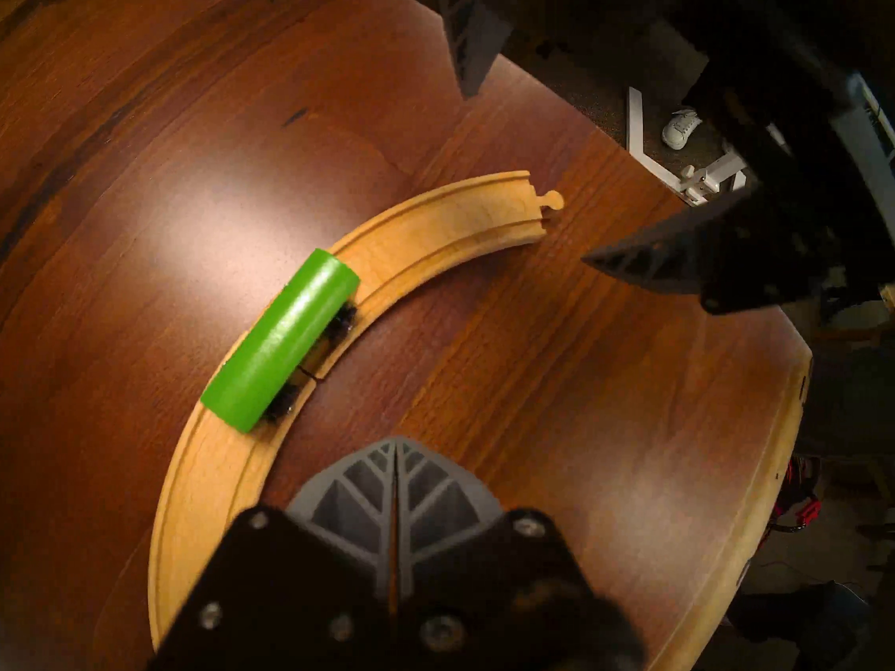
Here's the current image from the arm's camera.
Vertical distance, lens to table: 18.5 centimeters
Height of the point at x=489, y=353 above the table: 0.0 centimeters
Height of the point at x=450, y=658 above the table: 13.3 centimeters
